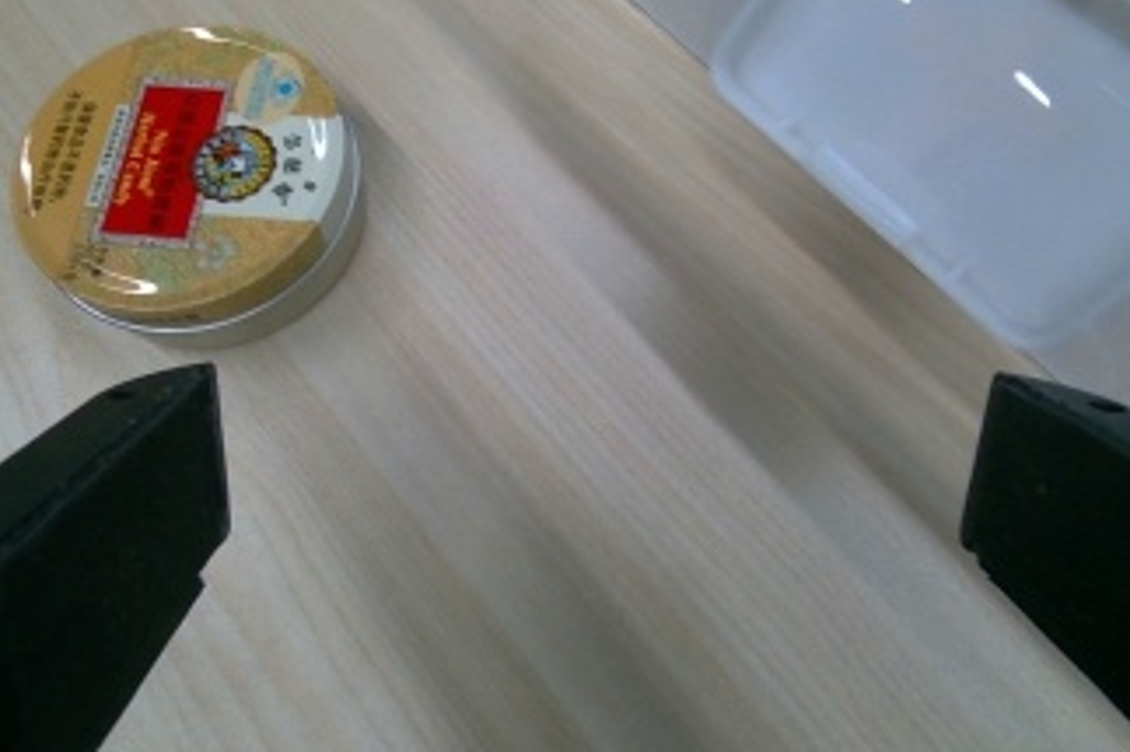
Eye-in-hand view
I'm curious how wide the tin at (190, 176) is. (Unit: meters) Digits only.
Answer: 0.071
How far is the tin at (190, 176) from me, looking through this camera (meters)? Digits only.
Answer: 0.156
